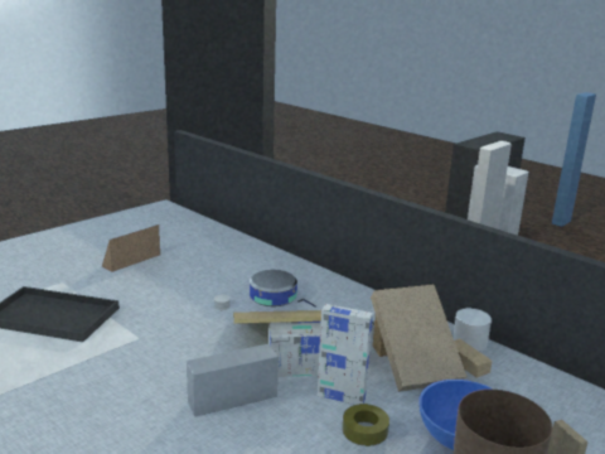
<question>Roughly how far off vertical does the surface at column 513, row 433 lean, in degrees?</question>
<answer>approximately 3 deg</answer>
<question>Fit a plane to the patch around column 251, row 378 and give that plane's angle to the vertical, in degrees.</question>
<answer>approximately 0 deg</answer>
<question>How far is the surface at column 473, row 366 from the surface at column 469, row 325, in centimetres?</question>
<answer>approximately 7.3 cm</answer>
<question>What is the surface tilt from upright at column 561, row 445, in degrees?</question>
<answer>approximately 0 deg</answer>
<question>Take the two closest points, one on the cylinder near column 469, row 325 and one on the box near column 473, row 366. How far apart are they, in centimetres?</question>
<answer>approximately 0.8 cm</answer>
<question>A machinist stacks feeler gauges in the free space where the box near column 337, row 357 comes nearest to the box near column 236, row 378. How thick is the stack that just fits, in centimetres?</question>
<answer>approximately 5.5 cm</answer>
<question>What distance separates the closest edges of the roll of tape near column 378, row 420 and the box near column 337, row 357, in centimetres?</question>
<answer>approximately 1.8 cm</answer>
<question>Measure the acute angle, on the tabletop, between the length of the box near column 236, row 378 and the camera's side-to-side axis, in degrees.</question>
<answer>approximately 24 deg</answer>
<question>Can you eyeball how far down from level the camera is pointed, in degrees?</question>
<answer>approximately 22 deg</answer>
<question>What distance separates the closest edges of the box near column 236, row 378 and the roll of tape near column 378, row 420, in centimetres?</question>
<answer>approximately 10.2 cm</answer>
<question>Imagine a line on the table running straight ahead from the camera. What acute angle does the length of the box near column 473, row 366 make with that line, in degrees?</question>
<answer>approximately 31 deg</answer>
